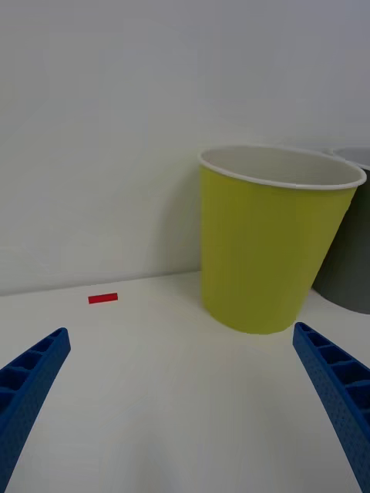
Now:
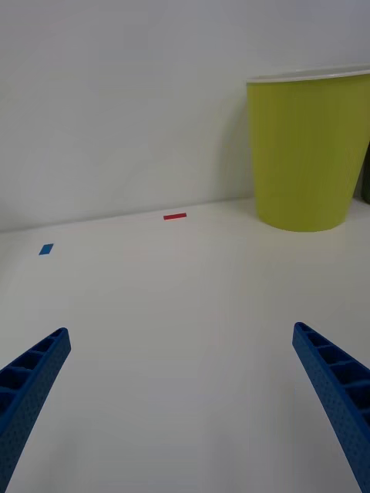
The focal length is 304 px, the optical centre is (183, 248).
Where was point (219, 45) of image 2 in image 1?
[168, 109]
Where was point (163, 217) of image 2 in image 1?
[88, 299]
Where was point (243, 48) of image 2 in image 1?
[196, 116]
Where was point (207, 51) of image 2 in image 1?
[154, 113]
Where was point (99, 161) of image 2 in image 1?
[1, 229]
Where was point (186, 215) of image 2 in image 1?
[116, 297]
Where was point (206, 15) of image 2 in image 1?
[155, 72]
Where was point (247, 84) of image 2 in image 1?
[202, 166]
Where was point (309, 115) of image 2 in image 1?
[275, 221]
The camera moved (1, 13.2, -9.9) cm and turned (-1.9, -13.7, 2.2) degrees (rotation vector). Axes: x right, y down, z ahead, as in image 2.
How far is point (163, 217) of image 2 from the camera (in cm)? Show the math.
In image 1: (88, 299)
Lens distortion: small
Corrected for the turn = (88, 299) rotated by (1.9, 13.7, -2.2) degrees = (166, 289)
Shift in y = 289 - 217 = 72 px
Pixels from centre = 289 - 248 = 41 px
Depth = (focal length × move down - pixels from centre × move ahead) / shift = (304 × 13.2 - 41 × (-9.9)) / 72 = (4012.8 - (-405.9)) / 72 = 4418.7 / 72 = 61.4 cm
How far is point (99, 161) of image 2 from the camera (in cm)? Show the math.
In image 1: (1, 229)
Lens distortion: small
Corrected for the turn = (1, 229) rotated by (1.9, 13.7, -2.2) degrees = (88, 226)
Shift in y = 226 - 161 = 65 px
Pixels from centre = 226 - 248 = -22 px
Depth = (focal length × move down - pixels from centre × move ahead) / shift = (304 × 13.2 - (-22) × (-9.9)) / 65 = (4012.8 - 217.8) / 65 = 3795 / 65 = 58.4 cm
